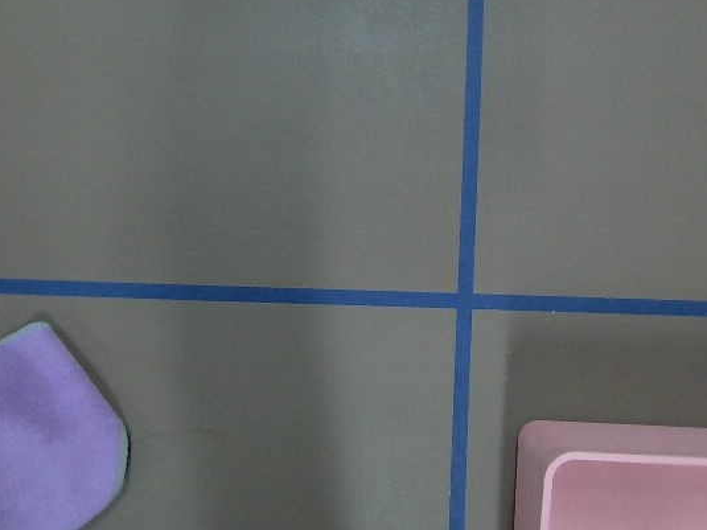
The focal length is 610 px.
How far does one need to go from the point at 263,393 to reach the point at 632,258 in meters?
0.25

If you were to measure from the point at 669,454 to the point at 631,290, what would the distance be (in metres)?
0.12

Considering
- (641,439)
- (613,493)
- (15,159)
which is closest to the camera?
(641,439)

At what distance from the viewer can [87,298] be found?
0.41 meters

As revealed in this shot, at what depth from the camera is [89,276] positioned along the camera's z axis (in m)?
0.41

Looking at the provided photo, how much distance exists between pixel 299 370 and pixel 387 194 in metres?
0.13

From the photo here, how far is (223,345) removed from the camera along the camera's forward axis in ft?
1.31

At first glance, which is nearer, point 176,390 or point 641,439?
point 641,439

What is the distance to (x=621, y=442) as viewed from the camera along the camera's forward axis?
321 millimetres

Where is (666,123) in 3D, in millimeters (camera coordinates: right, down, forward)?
(200, -91, 385)

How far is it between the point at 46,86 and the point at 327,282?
22.4 cm

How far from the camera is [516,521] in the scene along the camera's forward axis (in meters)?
0.38

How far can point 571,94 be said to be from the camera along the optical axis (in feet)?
1.27

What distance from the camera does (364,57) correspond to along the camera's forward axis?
0.40m

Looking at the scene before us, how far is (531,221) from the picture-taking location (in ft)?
1.28

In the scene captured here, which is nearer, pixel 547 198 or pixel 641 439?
pixel 641 439

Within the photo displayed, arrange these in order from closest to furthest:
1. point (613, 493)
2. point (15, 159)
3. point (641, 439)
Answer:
1. point (641, 439)
2. point (613, 493)
3. point (15, 159)

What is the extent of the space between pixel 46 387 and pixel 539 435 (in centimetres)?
30.4

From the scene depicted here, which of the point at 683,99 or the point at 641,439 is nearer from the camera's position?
the point at 641,439

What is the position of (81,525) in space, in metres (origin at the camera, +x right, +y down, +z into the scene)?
(-0.173, 0.166, 0.393)

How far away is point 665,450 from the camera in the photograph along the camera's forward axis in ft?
1.00

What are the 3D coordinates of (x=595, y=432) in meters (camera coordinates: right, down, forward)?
(0.140, 0.097, 0.346)

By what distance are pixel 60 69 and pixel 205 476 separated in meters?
0.28
